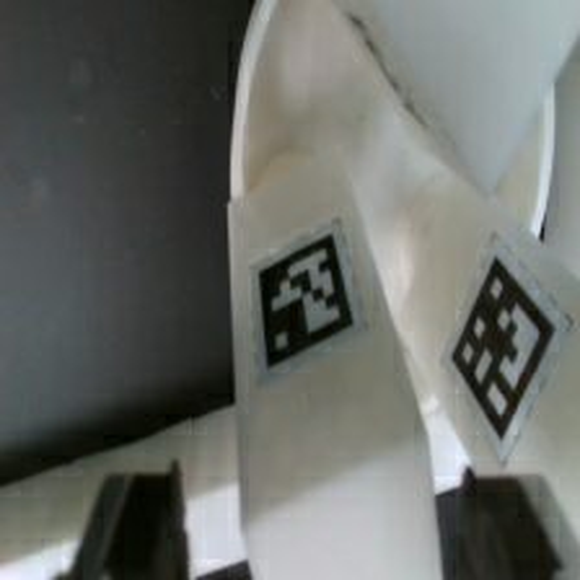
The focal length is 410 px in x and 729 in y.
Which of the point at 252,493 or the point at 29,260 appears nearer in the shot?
the point at 252,493

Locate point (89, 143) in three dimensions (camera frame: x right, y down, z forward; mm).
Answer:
(-73, -28, 146)

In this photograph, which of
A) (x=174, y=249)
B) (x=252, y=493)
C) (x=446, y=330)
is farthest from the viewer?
(x=174, y=249)

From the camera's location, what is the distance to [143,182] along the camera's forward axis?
0.496 feet

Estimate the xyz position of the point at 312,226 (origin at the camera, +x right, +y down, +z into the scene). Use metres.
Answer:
(0.005, -0.009, 0.114)

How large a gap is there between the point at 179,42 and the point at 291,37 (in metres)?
0.038

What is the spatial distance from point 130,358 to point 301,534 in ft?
0.371

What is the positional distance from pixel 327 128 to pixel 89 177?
0.087 meters

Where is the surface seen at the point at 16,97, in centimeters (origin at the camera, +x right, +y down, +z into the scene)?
(-9.5, -3.6, 14.1)

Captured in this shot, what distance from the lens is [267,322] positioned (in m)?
0.100

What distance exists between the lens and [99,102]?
0.143 m

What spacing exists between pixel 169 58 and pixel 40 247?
0.064 m

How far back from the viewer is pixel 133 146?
0.485ft

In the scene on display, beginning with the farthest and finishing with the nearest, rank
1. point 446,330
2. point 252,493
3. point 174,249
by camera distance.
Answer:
1. point 174,249
2. point 446,330
3. point 252,493

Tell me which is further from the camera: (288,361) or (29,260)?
(29,260)

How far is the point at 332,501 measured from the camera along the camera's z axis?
0.076 m

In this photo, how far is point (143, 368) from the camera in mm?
168

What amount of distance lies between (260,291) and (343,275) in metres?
0.022

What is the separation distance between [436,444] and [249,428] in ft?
0.294

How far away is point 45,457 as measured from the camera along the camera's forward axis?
17.4 cm

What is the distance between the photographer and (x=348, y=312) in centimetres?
9.6

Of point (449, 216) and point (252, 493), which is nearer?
point (252, 493)

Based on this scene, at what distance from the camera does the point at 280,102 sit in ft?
0.481
